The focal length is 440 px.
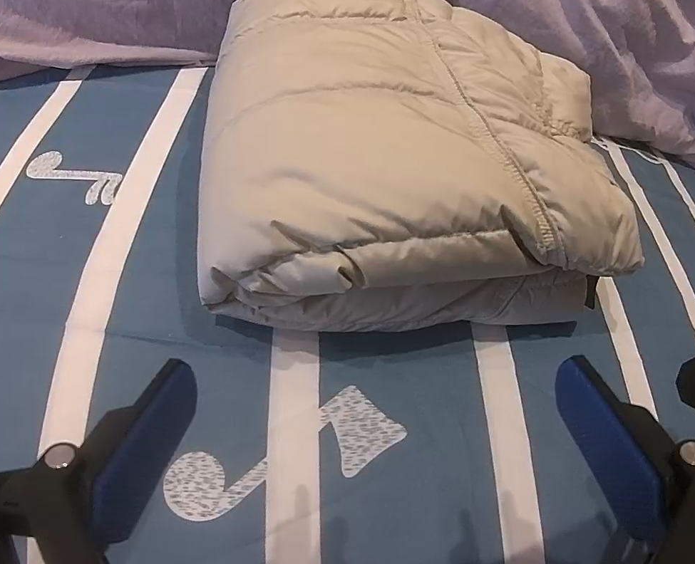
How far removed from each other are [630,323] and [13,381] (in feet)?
1.525

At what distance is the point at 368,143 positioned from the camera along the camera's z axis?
204mm

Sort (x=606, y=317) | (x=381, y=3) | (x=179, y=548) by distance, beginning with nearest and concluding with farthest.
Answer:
(x=179, y=548)
(x=381, y=3)
(x=606, y=317)

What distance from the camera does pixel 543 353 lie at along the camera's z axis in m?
0.292

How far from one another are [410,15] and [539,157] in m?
0.156

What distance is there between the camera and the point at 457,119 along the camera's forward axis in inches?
8.94

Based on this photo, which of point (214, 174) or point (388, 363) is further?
point (388, 363)

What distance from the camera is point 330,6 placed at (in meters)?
0.267

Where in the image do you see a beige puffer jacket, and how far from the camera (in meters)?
(394, 162), 0.200 meters

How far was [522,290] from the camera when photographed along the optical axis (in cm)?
27.1

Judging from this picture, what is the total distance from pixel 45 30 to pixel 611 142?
72.0cm

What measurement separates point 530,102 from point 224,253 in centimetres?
23.1

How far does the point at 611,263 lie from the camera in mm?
241

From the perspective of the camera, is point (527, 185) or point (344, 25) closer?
point (527, 185)

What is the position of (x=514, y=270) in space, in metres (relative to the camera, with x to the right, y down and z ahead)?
(0.091, -0.005, 0.229)

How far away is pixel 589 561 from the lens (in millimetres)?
207

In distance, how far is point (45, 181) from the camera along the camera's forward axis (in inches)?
11.37

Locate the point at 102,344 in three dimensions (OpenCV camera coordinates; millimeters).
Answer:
(-148, 40, 234)
